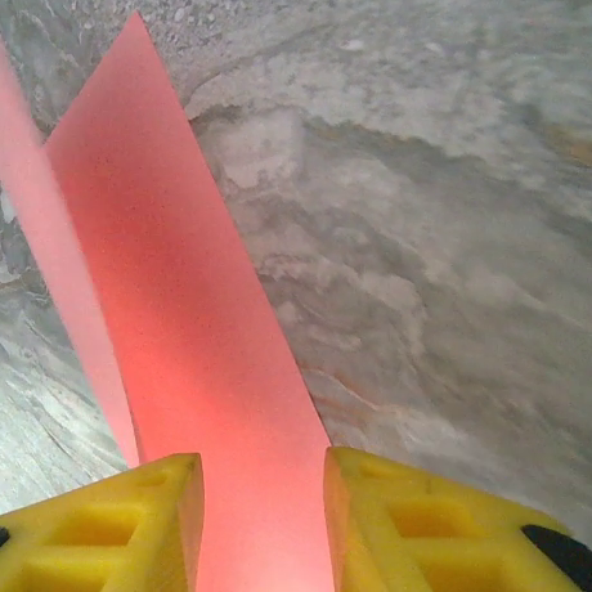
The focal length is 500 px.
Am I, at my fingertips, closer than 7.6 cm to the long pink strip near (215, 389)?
Yes.
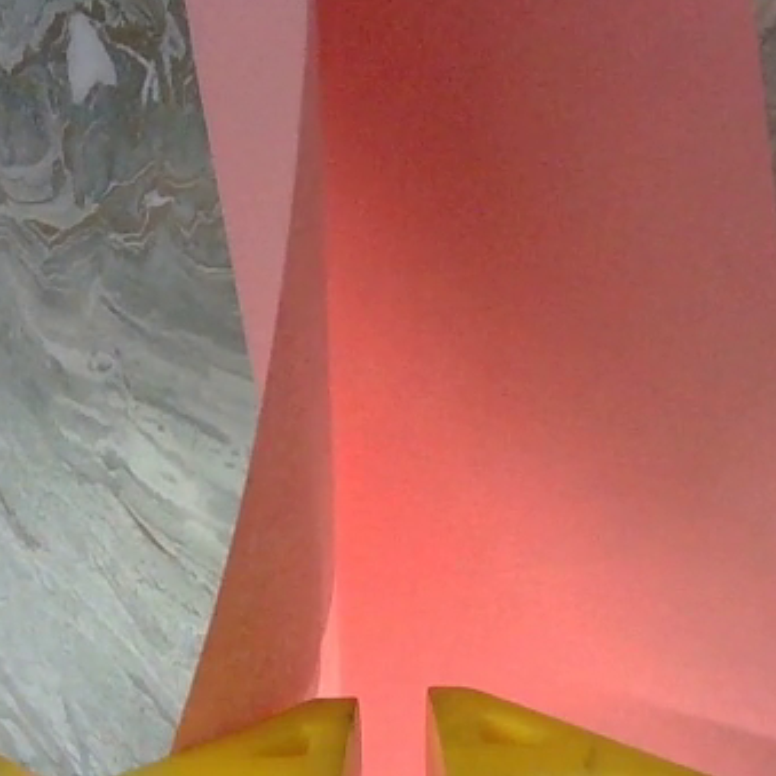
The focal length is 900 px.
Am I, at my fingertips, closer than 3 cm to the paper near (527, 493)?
No.
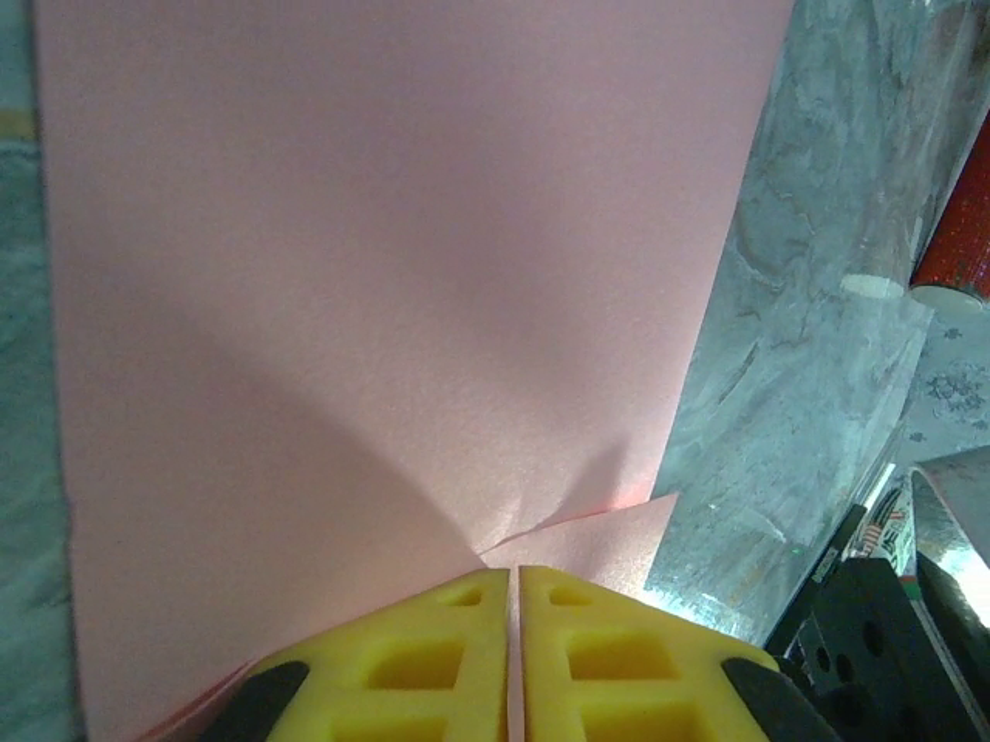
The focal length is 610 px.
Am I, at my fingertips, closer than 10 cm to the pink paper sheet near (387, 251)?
Yes.
